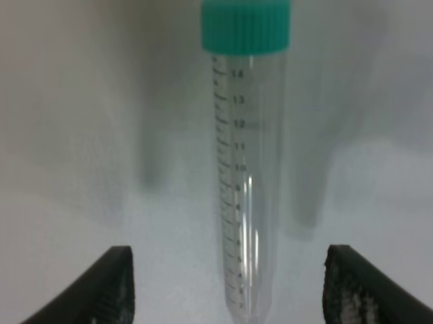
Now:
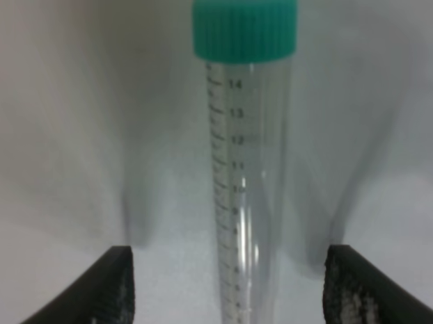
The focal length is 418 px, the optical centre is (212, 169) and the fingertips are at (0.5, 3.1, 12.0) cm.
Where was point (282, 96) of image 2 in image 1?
[279, 88]
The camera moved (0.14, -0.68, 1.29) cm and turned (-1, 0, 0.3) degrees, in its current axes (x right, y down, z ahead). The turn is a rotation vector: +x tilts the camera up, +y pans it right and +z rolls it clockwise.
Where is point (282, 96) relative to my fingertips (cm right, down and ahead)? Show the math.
Same point in image 1: (279, 88)
Lens distortion: small
Corrected for the turn = (279, 88) rotated by (1, 0, -0.3) degrees = (279, 80)
Disparity in y = 80 − 96 = -16 px
Pixels from centre = 80 − 169 = -89 px
Depth = (focal length × move down − pixels from centre × move ahead) / disparity = (418 × (-0.68) − (-89) × 1.29) / (-16) = (-284.24 − (-114.81)) / (-16) = -169.43 / (-16) = 10.6 cm
Right of the camera = (x − centre x) × depth / focal length = (282 − 212) × 10.6 / 418 = 1.8 cm
Down from the camera = (y − centre y) × depth / focal length = (96 − 169) × 10.6 / 418 = -1.9 cm
Offset = (right, down, depth) − fingertips = (1.8, -1.9, 10.6) − (0.5, 3.1, 12.0) = (1.3, -5.0, -1.4) cm
Between the fingers? no
